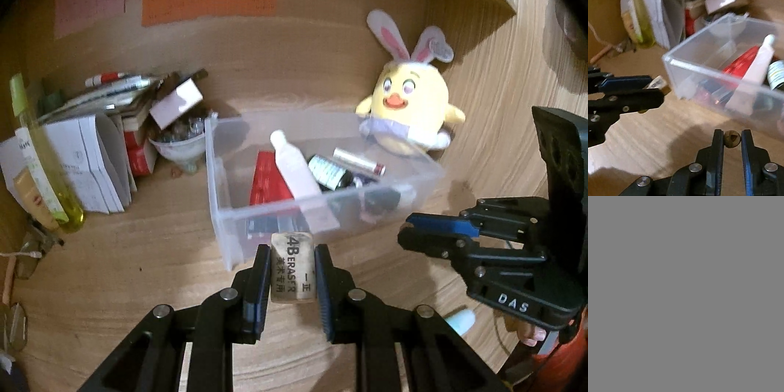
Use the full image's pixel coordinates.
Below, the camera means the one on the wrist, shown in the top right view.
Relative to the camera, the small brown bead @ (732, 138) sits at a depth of 4.5 inches.
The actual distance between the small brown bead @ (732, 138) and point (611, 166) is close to 7.2 inches.
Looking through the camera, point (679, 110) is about 9.8 inches away.
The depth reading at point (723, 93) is 7.2 inches.
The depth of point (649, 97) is 5.7 inches.
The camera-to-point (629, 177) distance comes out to 7.5 inches.
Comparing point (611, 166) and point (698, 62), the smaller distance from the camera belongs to point (611, 166).
